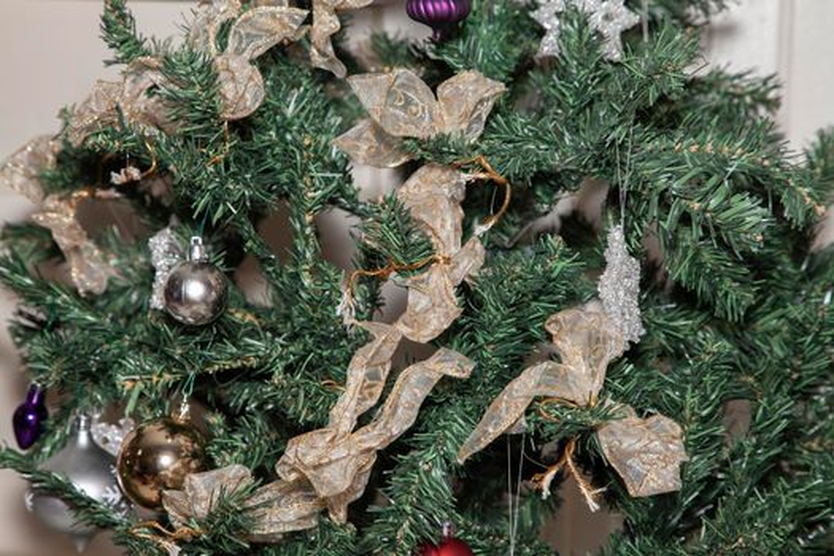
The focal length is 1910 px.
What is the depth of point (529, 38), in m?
1.762
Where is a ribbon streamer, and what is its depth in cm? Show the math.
Position in the image: (339, 442)
Edges: (275, 540), (469, 178)
Apparent span = √((469 - 275)² + (540 - 178)²) = 411 px
True span ≈ 34.0 cm
Depth = focal length × true span / apparent span = 1910 × 34.0 / 411 = 158.0 cm
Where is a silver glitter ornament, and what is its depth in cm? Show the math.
Position in the image: (621, 286)
Edges: (613, 226), (629, 340)
Apparent span = √((629 - 613)² + (340 - 226)²) = 115 px
True span ≈ 9.7 cm
Depth = focal length × true span / apparent span = 1910 × 9.7 / 115 = 161.1 cm
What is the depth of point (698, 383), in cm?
164.9
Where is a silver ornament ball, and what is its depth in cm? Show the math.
Position in the image: (196, 288)
Edges: (194, 324), (197, 237)
Apparent span = √((197 - 194)² + (324 - 237)²) = 87 px
True span ≈ 7.7 cm
Depth = focal length × true span / apparent span = 1910 × 7.7 / 87 = 169.0 cm
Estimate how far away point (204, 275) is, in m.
1.671
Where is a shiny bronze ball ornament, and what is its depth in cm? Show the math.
Position in the image: (159, 459)
Edges: (124, 493), (193, 426)
Apparent span = √((193 - 124)² + (493 - 426)²) = 96 px
True span ≈ 8.5 cm
Depth = focal length × true span / apparent span = 1910 × 8.5 / 96 = 169.1 cm
